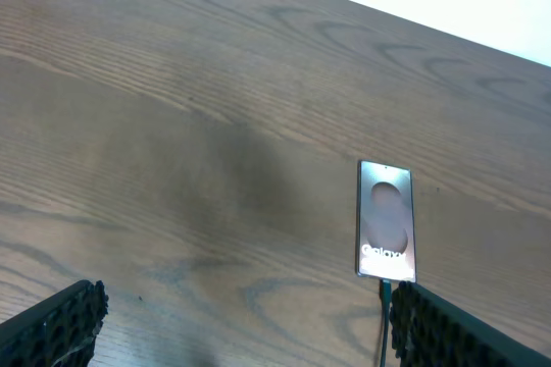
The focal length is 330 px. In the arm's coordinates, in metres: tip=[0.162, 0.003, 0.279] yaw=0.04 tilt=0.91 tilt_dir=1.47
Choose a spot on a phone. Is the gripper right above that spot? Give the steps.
Phone: pixel (386, 217)
Spot straight below the gripper: (200, 328)
Gap right in the image ≈ 0.236 m
Gap up in the image ≈ 0.138 m
Image right, in the arm's axes = (cos(yaw), sin(yaw)) = (cos(0.04), sin(0.04)) = (0.999, 0.040)
Image up, in the arm's axes = (-sin(yaw), cos(yaw)) = (-0.040, 0.999)
Move = gap right × image right + gap up × image up = 0.236 × (0.999, 0.040) + 0.138 × (-0.040, 0.999) = (0.230, 0.147) m
Target = tip + move = (0.162, 0.003) + (0.230, 0.147) = (0.392, 0.150) m
Distance to move = √(0.230² + 0.147²) = 0.273 m
Lined up (within 0.02 m)? 0.273 ≥ 0.02, so no
